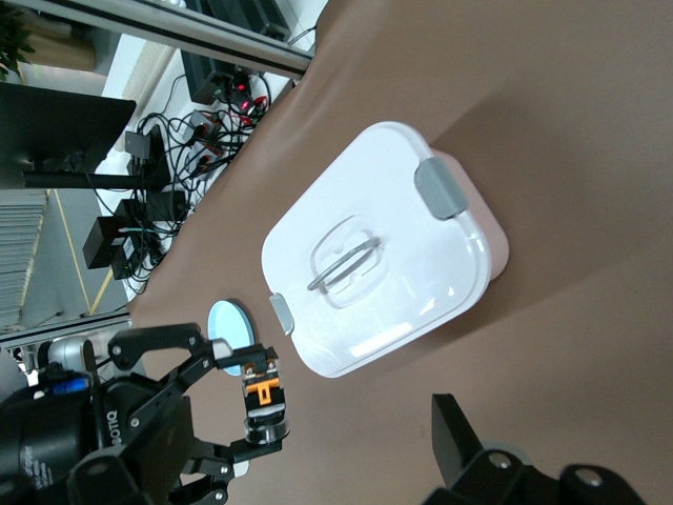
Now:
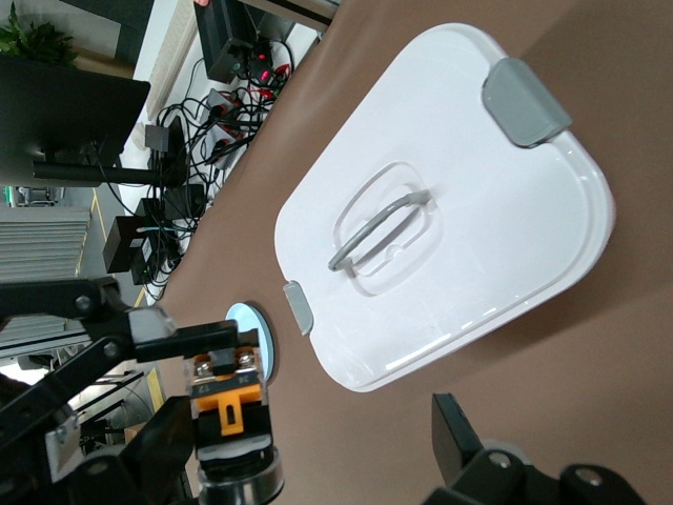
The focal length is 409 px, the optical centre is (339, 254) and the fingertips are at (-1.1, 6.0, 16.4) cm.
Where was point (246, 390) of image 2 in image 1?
[271, 381]
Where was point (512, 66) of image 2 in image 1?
[433, 165]
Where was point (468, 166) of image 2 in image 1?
[405, 225]
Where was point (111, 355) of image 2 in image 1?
[206, 366]
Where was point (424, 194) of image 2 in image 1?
[376, 239]
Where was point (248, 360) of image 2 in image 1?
[272, 365]
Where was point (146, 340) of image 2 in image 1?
[221, 357]
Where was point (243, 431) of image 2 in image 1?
[271, 402]
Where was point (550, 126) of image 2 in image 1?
[454, 209]
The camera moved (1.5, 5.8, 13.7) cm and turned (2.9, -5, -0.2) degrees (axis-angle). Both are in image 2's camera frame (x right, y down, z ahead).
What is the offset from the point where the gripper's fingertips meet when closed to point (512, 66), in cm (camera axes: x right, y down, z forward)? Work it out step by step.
Same point in image 1: (433, 165)
Lens distortion: small
Corrected for the turn = (433, 165) rotated by (-2.9, 5, 0.2) degrees = (471, 185)
Parallax in y = 185 − 66 = 119 px
Pixels from centre = 185 − 254 = -69 px
Depth = (focal length × move down − pixels from centre × move ahead) / parallax = (409 × 5.8 − (-69) × 13.7) / 119 = (2372.2 − (-945.3)) / 119 = 3317.5 / 119 = 27.9 cm
Right of the camera ≈ 12.0 cm
Down from the camera ≈ -12.9 cm
Offset = (right, down, depth) − fingertips = (12.0, -12.9, 27.9) − (-1.1, 6.0, 16.4) = (13.1, -18.9, 11.5) cm
Is that point where the fingertips would close? no
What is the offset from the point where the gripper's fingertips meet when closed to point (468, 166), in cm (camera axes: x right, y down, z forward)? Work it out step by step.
Same point in image 1: (405, 225)
Lens distortion: small
Corrected for the turn = (405, 225) rotated by (-2.9, 5, 0.2) degrees = (442, 246)
Parallax in y = 246 − 166 = 80 px
Pixels from centre = 246 − 254 = -8 px
Depth = (focal length × move down − pixels from centre × move ahead) / parallax = (409 × 5.8 − (-8) × 13.7) / 80 = (2372.2 − (-109.6)) / 80 = 2481.8 / 80 = 31.0 cm
Right of the camera = (x − centre x) × depth / focal length = (468 − 339) × 31.0 / 409 = 9.8 cm
Down from the camera = (y − centre y) × depth / focal length = (166 − 254) × 31.0 / 409 = -6.7 cm
Offset = (right, down, depth) − fingertips = (9.8, -6.7, 31.0) − (-1.1, 6.0, 16.4) = (10.9, -12.7, 14.6) cm
Is that point where the fingertips would close? no
